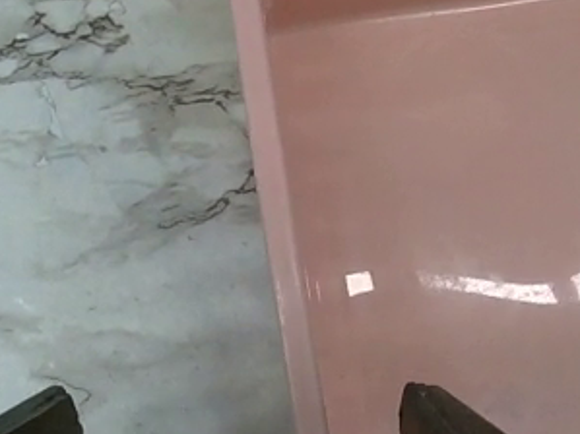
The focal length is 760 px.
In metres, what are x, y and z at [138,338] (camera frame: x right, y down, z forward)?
(-0.042, 0.034, 0.210)

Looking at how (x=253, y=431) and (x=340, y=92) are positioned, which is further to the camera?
(x=340, y=92)

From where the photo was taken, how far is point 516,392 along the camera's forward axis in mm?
211

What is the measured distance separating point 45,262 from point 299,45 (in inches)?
3.80

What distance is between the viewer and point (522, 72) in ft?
0.756

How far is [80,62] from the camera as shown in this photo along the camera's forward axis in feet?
0.740

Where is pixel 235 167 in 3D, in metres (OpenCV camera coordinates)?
(-0.016, -0.014, 0.221)

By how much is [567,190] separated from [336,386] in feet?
0.288

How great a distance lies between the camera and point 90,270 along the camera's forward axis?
0.701 feet

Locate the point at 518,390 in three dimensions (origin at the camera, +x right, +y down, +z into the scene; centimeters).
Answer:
(6.5, 4.9, 21.2)

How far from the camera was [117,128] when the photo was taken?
0.729 feet

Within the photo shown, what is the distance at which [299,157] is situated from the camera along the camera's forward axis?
8.77 inches

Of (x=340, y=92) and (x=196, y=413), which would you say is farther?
(x=340, y=92)

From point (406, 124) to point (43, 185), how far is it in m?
0.106

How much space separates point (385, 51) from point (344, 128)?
1.04 inches

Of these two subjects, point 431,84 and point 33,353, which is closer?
point 33,353

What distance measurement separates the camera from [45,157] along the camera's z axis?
8.64 inches

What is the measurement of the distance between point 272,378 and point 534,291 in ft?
0.259

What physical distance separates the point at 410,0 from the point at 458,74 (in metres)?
0.025

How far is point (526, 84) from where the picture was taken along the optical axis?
0.230 m

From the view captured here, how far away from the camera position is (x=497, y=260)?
0.718ft
